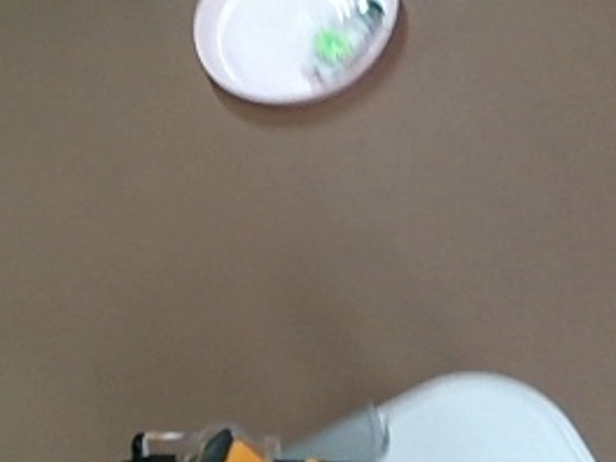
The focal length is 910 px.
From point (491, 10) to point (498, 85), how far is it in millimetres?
77

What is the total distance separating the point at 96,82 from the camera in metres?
0.842

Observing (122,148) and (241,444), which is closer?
(241,444)

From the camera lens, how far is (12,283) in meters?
0.771

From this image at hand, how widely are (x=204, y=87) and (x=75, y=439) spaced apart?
1.036 ft

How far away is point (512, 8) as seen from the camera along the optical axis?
75.2 cm

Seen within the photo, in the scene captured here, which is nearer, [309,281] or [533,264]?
[533,264]

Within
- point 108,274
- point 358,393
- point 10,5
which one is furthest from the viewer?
point 10,5

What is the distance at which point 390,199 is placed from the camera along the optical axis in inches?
27.80

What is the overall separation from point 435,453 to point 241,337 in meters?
0.177

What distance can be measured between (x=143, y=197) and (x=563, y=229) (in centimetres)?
34.7

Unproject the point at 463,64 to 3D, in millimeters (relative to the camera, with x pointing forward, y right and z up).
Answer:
(742, 129, 138)

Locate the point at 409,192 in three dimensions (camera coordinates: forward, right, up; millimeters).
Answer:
(703, 80, 30)

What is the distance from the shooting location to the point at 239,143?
768mm

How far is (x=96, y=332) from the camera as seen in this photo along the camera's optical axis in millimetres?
728

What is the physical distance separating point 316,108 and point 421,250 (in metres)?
0.164

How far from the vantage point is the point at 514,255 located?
2.153 feet

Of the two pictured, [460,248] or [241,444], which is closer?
[241,444]

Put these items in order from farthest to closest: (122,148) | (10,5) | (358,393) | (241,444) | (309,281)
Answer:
(10,5) > (122,148) > (309,281) > (358,393) > (241,444)

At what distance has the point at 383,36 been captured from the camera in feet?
2.494

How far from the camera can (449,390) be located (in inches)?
24.22

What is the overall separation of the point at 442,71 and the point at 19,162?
0.382 metres

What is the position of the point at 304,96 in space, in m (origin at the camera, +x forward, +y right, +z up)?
(0.755, -0.001, 0.111)
